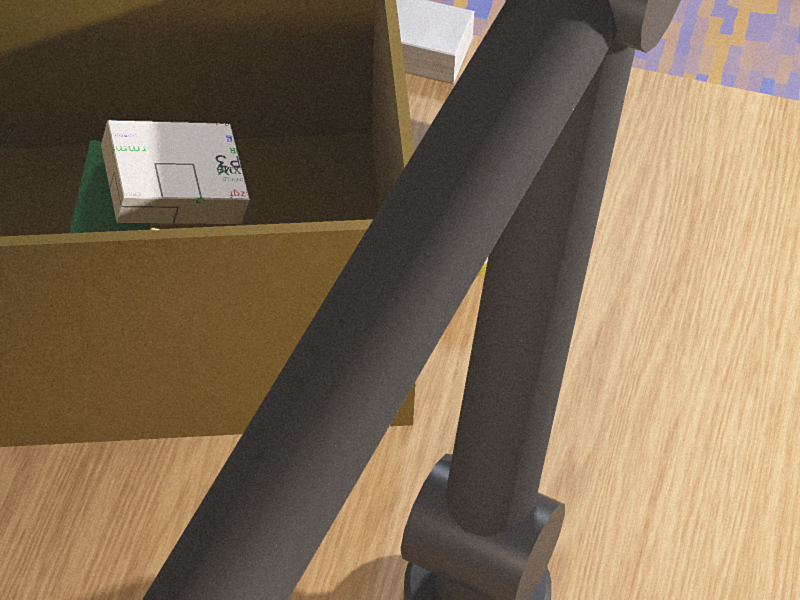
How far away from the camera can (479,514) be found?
1378 millimetres

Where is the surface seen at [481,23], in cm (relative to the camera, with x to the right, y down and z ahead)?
(11.1, -37.6, 298.0)

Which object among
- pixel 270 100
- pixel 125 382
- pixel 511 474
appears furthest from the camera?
pixel 270 100

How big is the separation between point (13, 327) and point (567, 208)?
1.456ft

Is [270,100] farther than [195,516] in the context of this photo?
Yes

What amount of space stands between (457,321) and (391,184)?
0.135m

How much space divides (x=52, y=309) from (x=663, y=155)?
0.560 meters

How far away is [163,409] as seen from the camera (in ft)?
5.113

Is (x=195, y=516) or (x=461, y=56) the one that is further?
(x=461, y=56)

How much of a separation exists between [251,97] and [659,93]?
345mm

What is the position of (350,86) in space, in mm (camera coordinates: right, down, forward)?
(-39, -169, 1736)

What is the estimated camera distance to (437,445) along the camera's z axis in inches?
62.52

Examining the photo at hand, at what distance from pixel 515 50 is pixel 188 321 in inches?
18.36

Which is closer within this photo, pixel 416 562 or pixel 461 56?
pixel 416 562

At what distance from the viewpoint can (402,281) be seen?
1040 millimetres

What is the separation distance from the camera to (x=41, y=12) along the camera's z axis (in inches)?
64.86

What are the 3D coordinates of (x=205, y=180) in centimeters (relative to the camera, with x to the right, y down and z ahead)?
(-13.8, -8.5, 154.9)

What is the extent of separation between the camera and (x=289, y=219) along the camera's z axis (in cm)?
171.9

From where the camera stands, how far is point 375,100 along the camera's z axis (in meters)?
1.713

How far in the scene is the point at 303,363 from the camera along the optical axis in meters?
1.031

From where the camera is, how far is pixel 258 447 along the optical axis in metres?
1.014

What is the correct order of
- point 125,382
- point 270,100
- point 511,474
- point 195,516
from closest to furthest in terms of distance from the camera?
1. point 195,516
2. point 511,474
3. point 125,382
4. point 270,100

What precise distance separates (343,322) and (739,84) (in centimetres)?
196.7
